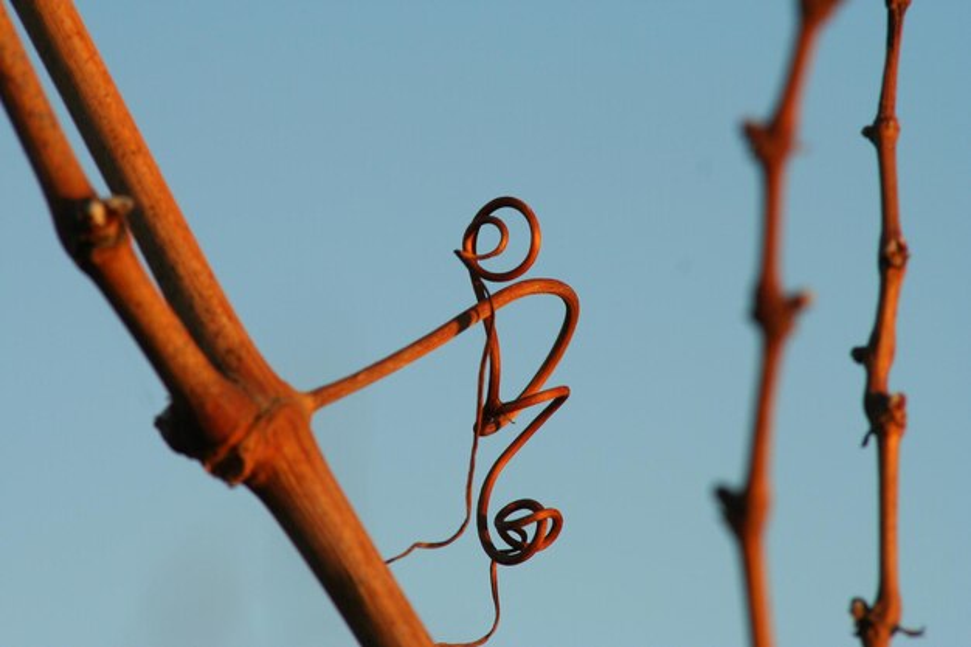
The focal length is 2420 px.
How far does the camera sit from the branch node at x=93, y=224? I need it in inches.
16.2 inches
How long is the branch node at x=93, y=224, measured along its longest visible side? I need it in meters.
0.014 meters
